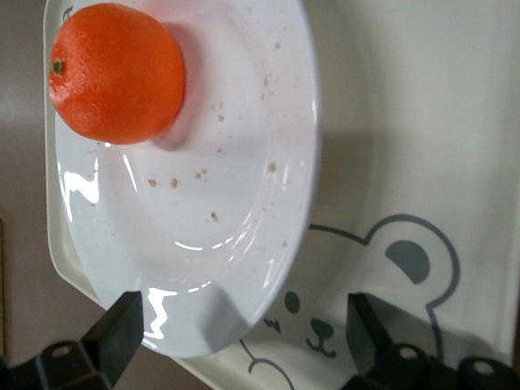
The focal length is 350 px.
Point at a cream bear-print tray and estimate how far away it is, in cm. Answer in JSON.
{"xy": [433, 44], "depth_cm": 11.8}
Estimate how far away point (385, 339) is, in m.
0.114
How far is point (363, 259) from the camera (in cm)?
13.7
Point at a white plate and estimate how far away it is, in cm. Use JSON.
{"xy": [189, 218], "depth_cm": 19.0}
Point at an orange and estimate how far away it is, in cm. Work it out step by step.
Pixel: (116, 73)
Endpoints: (106, 141), (128, 7)
Apparent span = √((128 − 106)² + (141 − 7)²) = 136 px
Actual span ≈ 6.5 cm
Depth = focal length × actual span ÷ apparent span = 350 × 6.5 ÷ 136 = 16.7 cm
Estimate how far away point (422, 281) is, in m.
0.122
